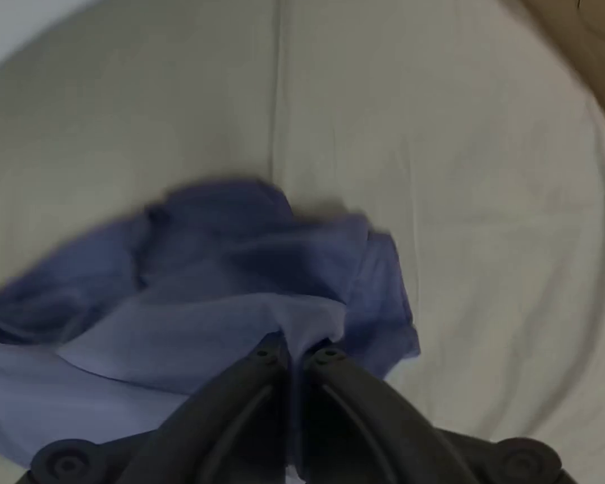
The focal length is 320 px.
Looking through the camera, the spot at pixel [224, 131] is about 255 millimeters away.
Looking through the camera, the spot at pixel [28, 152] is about 294 millimeters away.
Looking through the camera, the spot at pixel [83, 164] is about 271 millimeters away.
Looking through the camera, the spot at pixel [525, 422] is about 170 millimeters away.
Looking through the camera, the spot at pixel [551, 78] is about 230 millimeters away.
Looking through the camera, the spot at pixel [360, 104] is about 245 millimeters away.
